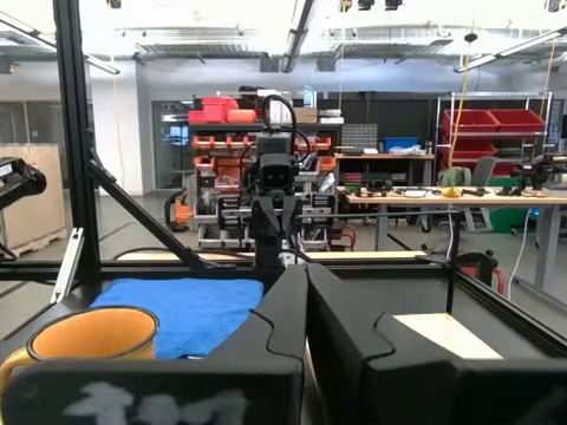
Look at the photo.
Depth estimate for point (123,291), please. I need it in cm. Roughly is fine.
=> 66 centimetres.
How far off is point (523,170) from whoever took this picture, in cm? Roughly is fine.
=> 278 centimetres.
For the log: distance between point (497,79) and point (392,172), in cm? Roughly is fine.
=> 221 centimetres.
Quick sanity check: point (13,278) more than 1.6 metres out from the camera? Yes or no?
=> No.
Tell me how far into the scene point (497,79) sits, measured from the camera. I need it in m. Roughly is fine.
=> 5.06 metres.
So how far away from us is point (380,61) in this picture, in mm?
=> 5021 millimetres.
